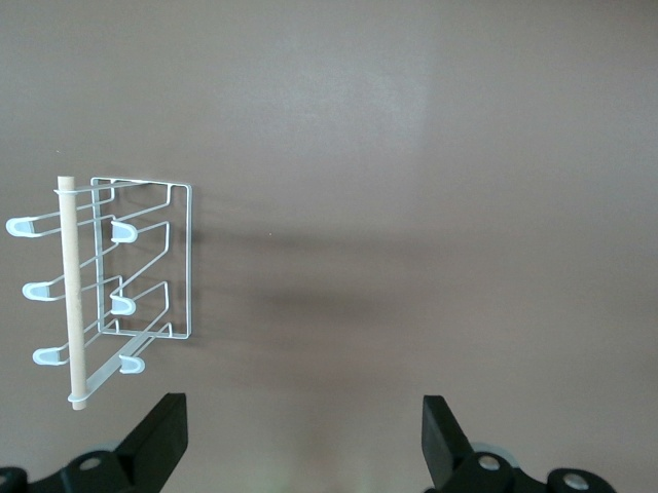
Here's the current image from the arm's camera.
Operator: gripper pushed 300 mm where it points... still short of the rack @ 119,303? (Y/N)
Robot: N
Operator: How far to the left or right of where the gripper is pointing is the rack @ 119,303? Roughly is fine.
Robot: 215 mm left
